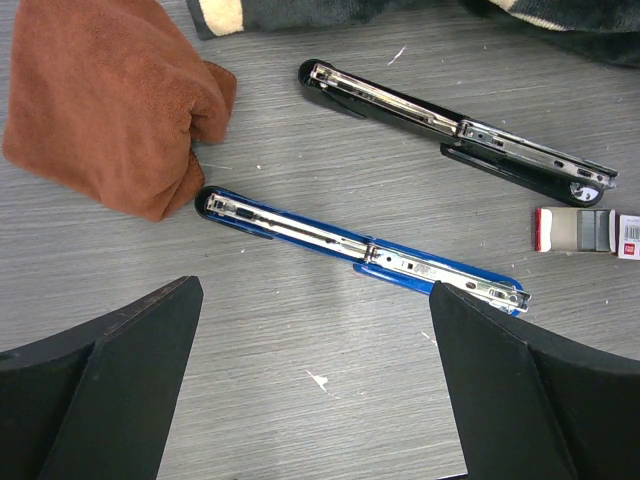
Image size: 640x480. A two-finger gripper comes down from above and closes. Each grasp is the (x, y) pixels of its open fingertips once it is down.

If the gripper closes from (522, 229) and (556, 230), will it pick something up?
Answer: Yes

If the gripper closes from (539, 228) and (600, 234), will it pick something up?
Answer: No

